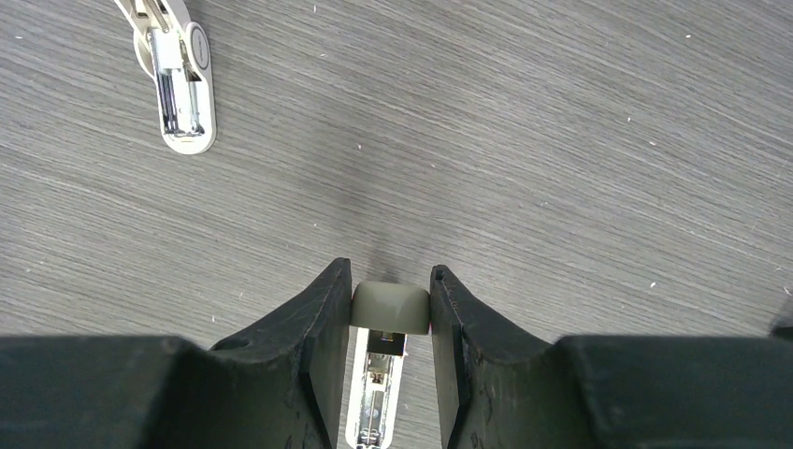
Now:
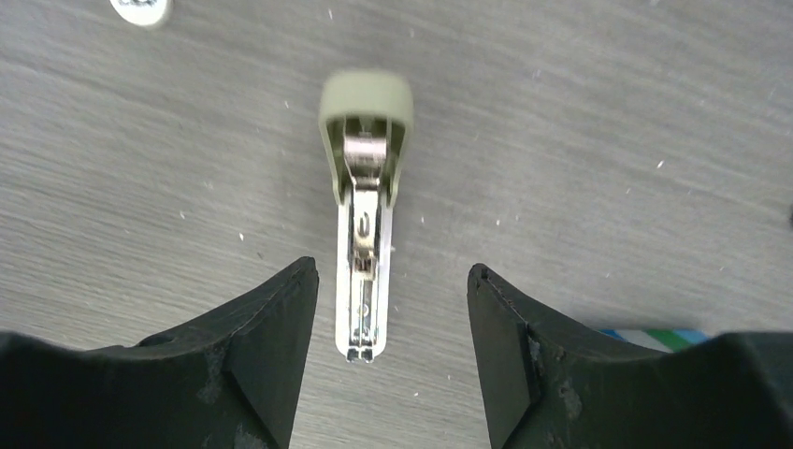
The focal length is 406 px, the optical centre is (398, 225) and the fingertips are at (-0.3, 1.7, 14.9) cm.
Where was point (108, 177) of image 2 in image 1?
[147, 283]
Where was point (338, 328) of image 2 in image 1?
[349, 426]
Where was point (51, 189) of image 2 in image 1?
[95, 292]
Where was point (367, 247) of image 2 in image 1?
[381, 368]
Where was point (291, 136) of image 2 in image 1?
[318, 254]
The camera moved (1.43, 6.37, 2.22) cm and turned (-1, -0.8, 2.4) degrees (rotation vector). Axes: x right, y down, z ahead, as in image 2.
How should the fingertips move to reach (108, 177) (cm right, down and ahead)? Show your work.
Same point in image 1: (147, 283)
Lens distortion: small
With the camera's turn undone = (147, 283) rotated by (1, 0.8, -2.4) degrees = (158, 286)
Disparity in y = 286 - 177 = 109 px
Pixels from centre = 286 - 225 = 61 px
Depth = (focal length * move down - pixels from centre * move ahead) / disparity = (406 * 6.37 - 61 * 2.22) / 109 = (2586.22 - 135.42) / 109 = 2450.8 / 109 = 22.5 cm
Right of the camera ≈ -16.3 cm
Down from the camera ≈ -2.7 cm
Offset = (right, down, depth) - fingertips = (-16.3, -2.7, 22.5) - (-0.3, 1.7, 14.9) = (-16.0, -4.4, 7.6) cm
Between the fingers? no
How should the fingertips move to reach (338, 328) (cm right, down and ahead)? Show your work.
Same point in image 1: (349, 426)
Lens distortion: small
With the camera's turn undone = (349, 426) rotated by (1, 0.8, -2.4) degrees = (363, 419)
Disparity in y = 419 - 328 = 91 px
Pixels from centre = 419 - 225 = 194 px
Depth = (focal length * move down - pixels from centre * move ahead) / disparity = (406 * 6.37 - 194 * 2.22) / 91 = (2586.22 - 430.68) / 91 = 2155.54 / 91 = 23.7 cm
Right of the camera = (x - centre x) * depth / focal length = (338 - 398) * 23.7 / 406 = -3.5 cm
Down from the camera = (y - centre y) * depth / focal length = (328 - 225) * 23.7 / 406 = 6.0 cm
Offset = (right, down, depth) - fingertips = (-3.5, 6.0, 23.7) - (-0.3, 1.7, 14.9) = (-3.2, 4.3, 8.8) cm
Between the fingers? no
